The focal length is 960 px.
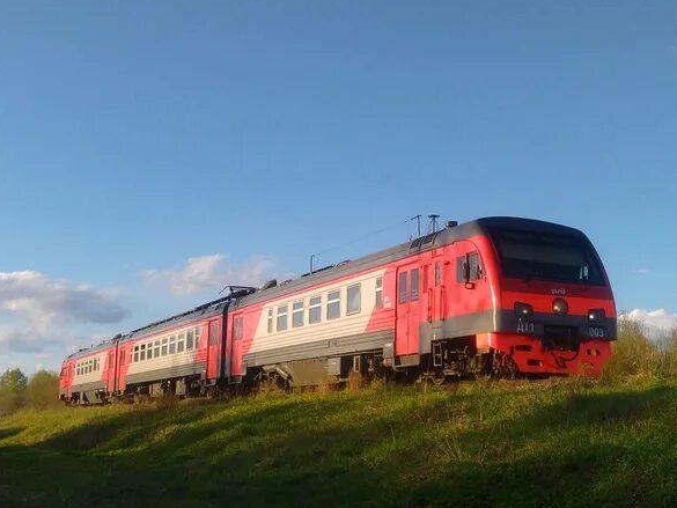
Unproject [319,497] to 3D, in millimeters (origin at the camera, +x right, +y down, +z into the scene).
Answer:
(-222, 3007, 11825)

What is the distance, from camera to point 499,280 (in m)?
15.8

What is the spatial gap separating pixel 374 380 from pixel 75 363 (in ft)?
125

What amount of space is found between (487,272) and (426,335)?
2.36 meters

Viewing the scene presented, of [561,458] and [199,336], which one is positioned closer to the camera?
[561,458]

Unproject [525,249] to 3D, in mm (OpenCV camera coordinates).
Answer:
(3275, -72, 16626)

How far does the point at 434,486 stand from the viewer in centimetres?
1064

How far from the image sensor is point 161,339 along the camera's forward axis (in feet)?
122

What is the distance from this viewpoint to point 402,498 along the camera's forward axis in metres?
10.6

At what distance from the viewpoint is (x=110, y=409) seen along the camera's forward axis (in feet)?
117

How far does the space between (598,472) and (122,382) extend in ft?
118

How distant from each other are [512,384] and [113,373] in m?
32.6

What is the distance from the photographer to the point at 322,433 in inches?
621

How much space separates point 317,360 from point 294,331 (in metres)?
1.66

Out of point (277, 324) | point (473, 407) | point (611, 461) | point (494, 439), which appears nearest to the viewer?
point (611, 461)

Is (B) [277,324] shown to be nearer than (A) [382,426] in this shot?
No

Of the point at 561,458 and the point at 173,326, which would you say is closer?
the point at 561,458

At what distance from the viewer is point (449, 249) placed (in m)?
17.3

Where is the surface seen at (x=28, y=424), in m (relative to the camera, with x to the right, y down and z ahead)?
(-13.83, 7.63, 43.25)

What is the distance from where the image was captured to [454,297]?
55.7ft

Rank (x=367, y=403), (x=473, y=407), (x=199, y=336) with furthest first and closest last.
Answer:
1. (x=199, y=336)
2. (x=367, y=403)
3. (x=473, y=407)

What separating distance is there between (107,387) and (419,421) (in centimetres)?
3454

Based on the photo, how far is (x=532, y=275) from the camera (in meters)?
16.3
